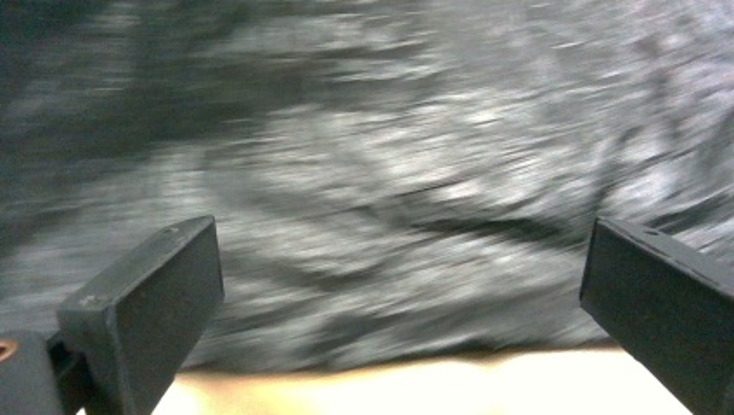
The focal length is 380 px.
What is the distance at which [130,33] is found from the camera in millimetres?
186

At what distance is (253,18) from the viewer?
195mm

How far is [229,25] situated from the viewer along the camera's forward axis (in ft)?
0.632

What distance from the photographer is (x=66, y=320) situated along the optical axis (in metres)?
0.055

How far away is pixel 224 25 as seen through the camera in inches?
7.57
